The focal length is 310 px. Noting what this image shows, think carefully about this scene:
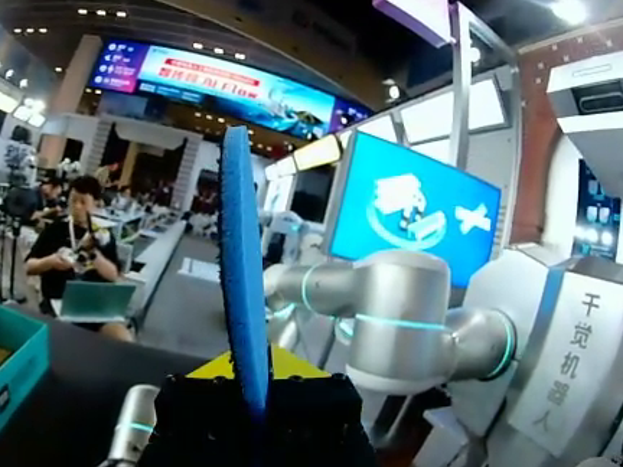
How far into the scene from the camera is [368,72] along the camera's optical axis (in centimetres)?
543.6

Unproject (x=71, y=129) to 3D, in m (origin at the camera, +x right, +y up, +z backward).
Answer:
(-5.396, 2.450, -5.091)

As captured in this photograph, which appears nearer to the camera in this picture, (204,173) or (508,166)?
(508,166)

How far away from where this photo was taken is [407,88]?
4619 millimetres

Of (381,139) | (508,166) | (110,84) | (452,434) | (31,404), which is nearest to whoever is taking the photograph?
(31,404)

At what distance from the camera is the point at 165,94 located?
5.737 metres

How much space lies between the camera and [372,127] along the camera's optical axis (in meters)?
4.640

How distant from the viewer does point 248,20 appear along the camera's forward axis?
4.351 metres

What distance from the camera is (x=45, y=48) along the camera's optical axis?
4.213 metres

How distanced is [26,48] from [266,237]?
7782mm

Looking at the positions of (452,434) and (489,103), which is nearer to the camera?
(452,434)

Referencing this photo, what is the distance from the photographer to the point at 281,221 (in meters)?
3.122

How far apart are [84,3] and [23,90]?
2725 millimetres

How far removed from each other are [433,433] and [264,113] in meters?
6.576

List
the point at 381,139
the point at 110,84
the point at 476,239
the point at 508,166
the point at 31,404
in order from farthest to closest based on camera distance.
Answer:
the point at 110,84
the point at 508,166
the point at 476,239
the point at 381,139
the point at 31,404

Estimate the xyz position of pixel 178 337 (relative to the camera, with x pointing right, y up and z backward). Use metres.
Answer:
(-1.177, -0.962, -2.459)

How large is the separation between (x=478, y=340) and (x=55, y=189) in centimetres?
360.3

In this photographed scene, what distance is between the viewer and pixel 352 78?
5.414 meters

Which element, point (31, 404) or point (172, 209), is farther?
point (172, 209)

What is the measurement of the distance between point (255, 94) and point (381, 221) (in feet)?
18.813

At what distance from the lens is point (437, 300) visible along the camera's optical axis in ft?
1.122

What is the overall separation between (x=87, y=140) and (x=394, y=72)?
670.5 cm

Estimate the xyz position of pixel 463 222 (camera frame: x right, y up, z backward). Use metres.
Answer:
(0.916, 0.060, -1.667)
